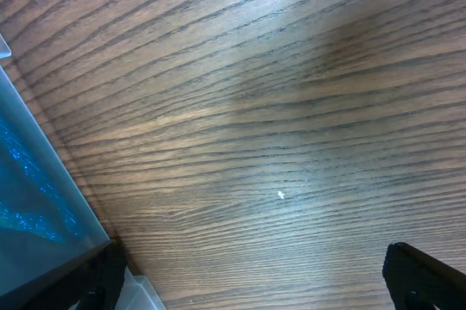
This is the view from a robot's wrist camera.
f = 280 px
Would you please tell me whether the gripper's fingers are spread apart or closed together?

The gripper's fingers are spread apart.

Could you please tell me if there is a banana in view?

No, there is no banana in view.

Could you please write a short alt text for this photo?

A wood-grain surface with part of a translucent bluish container at the left and dark gripper fingertips at the bottom corners.

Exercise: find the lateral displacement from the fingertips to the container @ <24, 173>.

17.1 centimetres left

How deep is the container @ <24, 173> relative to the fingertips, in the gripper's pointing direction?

10.8 centimetres

